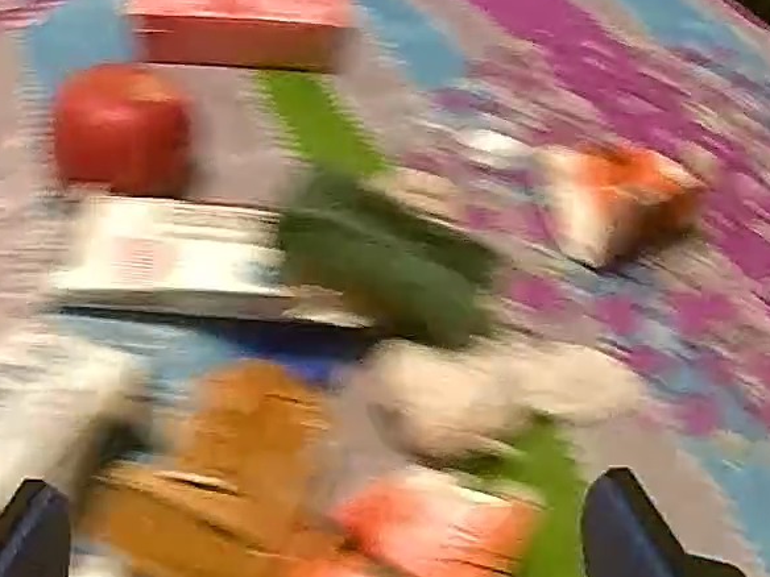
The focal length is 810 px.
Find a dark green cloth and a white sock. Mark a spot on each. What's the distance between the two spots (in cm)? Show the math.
Dark green cloth: pixel (386, 261), depth ≈ 28.9 cm
White sock: pixel (479, 393), depth ≈ 27.7 cm
Difference in the image plane ≈ 5.6 cm
Depth difference = 28.9 − 27.7 = 1.2 cm
Distance = √(difference in the image plane² + depth difference²) = √(5.6² + 1.2²) = 5.7 cm
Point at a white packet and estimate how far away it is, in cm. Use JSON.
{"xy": [20, 406], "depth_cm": 23.6}
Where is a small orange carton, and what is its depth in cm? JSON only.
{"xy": [624, 202], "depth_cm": 35.4}
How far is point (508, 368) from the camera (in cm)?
28.6
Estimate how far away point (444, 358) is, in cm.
28.8
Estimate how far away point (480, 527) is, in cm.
25.2
